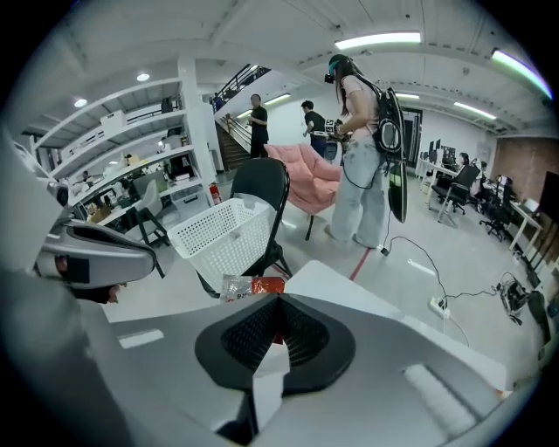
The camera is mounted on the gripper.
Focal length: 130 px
How much farther off is the spot at pixel (x=177, y=221) than the spot at pixel (x=330, y=346) (inches)? Roughly is fine.
about 56 inches

what is distance of the packet located at (x=259, y=285) to the camera
Answer in inches. Roughly is fine.
about 5 inches

Compute the depth of the spot at pixel (x=336, y=252) in camera coordinates. Answer in inches. Roughly is fine.
about 43 inches

Would the spot at pixel (x=394, y=271) be farther from the viewpoint than the spot at pixel (x=228, y=318)? Return a boolean.
true

Of the spot at pixel (x=322, y=231) and the spot at pixel (x=286, y=134), which is a longer way from the camera?
the spot at pixel (x=286, y=134)

